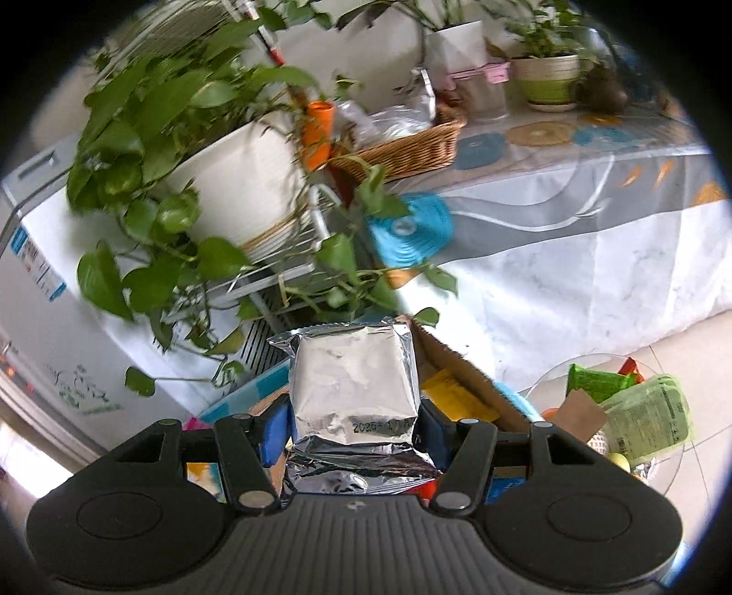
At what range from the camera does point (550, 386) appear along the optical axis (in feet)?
1.714

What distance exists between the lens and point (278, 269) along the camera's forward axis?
1.183 feet

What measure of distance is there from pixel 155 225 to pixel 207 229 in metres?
0.061

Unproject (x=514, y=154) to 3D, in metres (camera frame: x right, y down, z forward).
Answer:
(0.208, -0.212, 0.384)

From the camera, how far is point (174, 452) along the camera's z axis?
0.067 m

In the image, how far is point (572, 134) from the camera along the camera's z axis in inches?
14.68

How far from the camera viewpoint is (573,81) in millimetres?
397

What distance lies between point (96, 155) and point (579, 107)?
0.711m

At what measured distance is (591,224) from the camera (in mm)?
363

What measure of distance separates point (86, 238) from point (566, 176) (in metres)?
0.621

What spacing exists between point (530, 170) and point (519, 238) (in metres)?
0.092

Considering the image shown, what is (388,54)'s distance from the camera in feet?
1.682

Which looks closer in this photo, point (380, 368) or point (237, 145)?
point (380, 368)

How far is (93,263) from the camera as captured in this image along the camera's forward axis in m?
0.265

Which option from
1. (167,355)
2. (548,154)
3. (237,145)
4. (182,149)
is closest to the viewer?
(182,149)

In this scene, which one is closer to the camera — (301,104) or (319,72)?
(301,104)

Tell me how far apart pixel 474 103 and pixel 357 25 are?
26.7 cm

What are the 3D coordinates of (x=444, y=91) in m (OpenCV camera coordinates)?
(0.156, -0.398, 0.503)

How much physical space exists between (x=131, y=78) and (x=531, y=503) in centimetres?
38.4

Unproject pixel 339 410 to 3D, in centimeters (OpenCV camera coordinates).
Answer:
(-0.6, 3.5, 12.1)

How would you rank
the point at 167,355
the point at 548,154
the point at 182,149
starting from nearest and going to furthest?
the point at 182,149
the point at 548,154
the point at 167,355

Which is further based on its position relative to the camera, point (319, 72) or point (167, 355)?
point (319, 72)

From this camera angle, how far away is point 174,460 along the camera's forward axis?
64mm
